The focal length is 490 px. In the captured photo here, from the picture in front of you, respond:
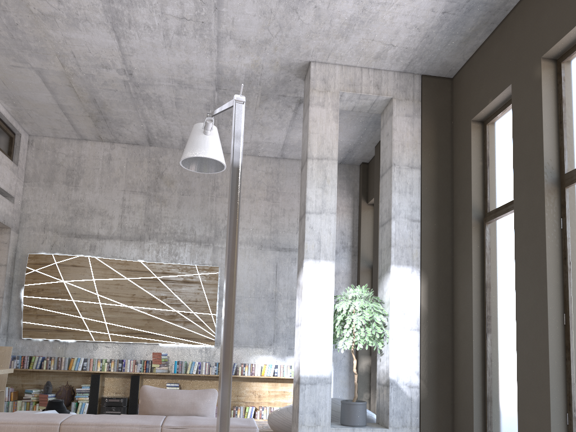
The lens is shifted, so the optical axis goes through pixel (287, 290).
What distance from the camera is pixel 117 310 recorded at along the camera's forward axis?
9.02m

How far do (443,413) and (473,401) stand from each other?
1.83ft

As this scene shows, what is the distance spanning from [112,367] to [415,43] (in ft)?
22.9

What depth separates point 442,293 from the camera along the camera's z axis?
6.45 m

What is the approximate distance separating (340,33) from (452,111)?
192 centimetres

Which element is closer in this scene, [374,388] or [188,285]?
[374,388]

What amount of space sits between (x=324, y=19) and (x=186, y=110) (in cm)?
313

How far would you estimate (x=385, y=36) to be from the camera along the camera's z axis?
237 inches

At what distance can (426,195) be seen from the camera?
21.6 ft

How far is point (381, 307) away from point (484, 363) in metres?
1.40

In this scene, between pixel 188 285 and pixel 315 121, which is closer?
pixel 315 121

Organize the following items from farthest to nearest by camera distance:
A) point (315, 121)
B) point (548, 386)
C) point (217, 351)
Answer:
point (217, 351)
point (315, 121)
point (548, 386)

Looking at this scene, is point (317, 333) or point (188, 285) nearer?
point (317, 333)

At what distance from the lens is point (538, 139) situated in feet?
16.0

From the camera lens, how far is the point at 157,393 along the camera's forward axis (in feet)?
11.5

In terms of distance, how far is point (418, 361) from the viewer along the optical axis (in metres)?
6.30

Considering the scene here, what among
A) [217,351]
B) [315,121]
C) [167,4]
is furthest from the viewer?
[217,351]

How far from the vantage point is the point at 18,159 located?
8.89 m

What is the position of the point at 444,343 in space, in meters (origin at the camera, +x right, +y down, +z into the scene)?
(2.02, 0.69, 6.38)

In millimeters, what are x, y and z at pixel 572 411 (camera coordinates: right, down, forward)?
(2564, 1090, 4440)

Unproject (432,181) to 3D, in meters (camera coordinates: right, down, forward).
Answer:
(1.94, -1.45, 6.62)

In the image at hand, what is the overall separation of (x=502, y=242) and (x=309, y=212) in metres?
2.34

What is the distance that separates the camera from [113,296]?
29.5ft
